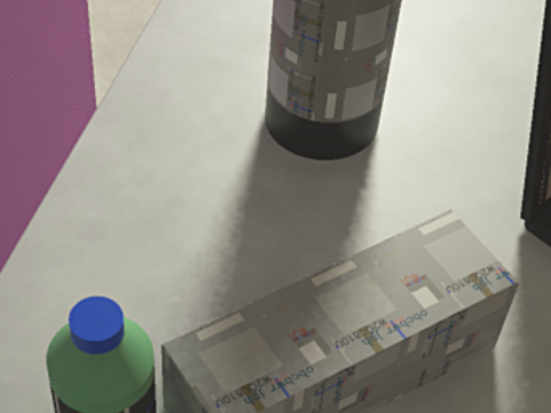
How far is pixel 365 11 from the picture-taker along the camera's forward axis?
2.560 ft

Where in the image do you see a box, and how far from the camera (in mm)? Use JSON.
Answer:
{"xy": [333, 346], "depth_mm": 688}

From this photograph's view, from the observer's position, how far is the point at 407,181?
875 millimetres

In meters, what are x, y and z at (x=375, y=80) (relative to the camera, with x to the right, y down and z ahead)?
(0.069, -0.088, 0.840)

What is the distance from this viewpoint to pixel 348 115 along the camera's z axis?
0.852 metres

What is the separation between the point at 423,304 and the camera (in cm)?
71.2

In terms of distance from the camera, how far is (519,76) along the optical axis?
955 millimetres

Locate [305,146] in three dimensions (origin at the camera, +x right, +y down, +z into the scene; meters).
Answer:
(0.022, -0.044, 0.876)

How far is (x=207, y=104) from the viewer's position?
91.6cm

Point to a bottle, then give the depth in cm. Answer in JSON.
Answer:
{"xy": [103, 388], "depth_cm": 63.5}

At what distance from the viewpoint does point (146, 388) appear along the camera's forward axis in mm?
655

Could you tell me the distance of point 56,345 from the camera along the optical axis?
64.8 cm
